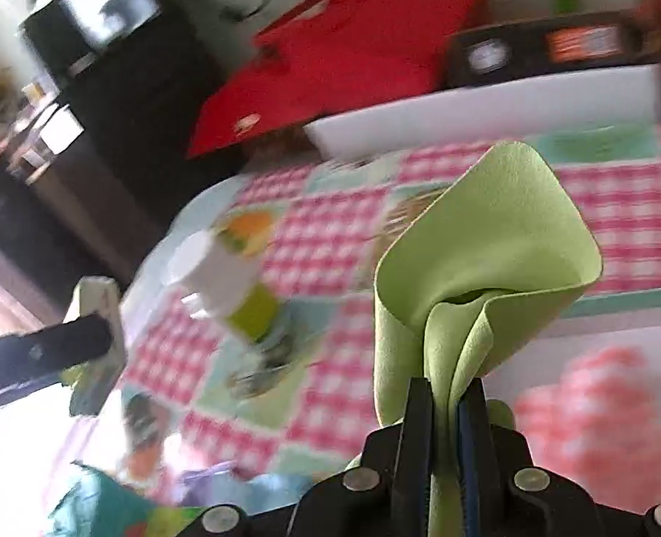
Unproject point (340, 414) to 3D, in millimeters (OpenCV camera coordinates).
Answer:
(4, 96, 291)

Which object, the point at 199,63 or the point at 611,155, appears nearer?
the point at 611,155

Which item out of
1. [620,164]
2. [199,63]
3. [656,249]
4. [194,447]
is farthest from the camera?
[199,63]

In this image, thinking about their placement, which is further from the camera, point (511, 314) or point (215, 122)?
point (215, 122)

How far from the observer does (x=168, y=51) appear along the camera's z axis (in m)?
0.760

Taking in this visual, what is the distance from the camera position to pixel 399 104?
0.471 meters

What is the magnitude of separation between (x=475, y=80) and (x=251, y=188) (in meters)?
0.312

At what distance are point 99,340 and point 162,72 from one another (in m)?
0.732

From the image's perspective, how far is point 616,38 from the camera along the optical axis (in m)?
0.316

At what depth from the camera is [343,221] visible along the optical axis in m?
0.428

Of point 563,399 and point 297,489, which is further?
point 297,489

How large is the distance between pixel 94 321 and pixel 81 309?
0.015m

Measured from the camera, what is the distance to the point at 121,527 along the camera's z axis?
0.248m

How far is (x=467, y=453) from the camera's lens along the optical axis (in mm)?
84

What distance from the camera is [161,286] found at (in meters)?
0.540

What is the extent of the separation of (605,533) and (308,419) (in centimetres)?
26.5

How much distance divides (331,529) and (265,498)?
213mm

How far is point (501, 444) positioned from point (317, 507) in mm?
42

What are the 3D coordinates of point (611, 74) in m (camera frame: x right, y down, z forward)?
(0.243, -0.181, 0.325)

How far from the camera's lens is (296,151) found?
788mm

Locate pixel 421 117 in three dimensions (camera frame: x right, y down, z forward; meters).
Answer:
(0.094, -0.164, 0.467)

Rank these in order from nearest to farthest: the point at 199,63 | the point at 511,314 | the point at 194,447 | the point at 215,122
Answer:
the point at 511,314, the point at 194,447, the point at 215,122, the point at 199,63

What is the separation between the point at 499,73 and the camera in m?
0.389
